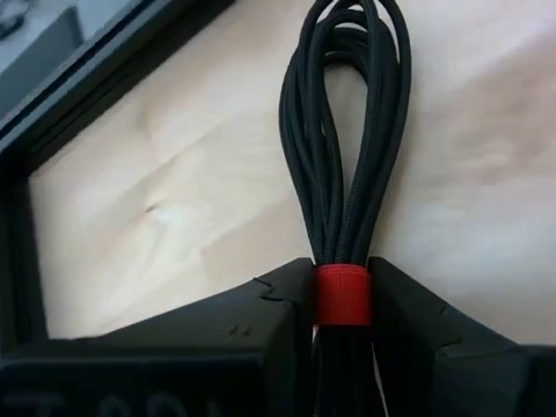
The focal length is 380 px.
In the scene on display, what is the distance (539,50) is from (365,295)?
88 mm

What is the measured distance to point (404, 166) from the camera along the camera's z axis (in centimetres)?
11.5

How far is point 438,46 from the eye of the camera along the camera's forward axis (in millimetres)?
118

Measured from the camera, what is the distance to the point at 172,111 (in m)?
0.169

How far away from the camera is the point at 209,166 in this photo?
0.498 feet

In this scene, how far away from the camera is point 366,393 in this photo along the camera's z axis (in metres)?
0.088

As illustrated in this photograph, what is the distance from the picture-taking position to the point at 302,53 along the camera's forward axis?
12.3 cm

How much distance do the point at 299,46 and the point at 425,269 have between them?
8.2 cm

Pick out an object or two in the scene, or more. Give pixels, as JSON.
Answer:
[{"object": "black cable", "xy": [342, 127]}]

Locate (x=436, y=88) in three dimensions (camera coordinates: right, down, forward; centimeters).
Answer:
(5.0, -3.8, 11.5)

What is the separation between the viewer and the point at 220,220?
5.63 inches

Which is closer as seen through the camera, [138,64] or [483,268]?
[483,268]

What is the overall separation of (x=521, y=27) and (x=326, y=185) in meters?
0.076

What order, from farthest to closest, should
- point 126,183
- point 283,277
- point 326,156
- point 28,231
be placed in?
point 28,231 → point 126,183 → point 326,156 → point 283,277

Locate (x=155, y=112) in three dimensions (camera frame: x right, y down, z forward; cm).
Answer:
(-5.5, -4.3, 17.3)

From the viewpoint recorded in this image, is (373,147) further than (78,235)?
No

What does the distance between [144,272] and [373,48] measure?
0.393 feet

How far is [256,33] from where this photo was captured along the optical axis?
0.156 metres
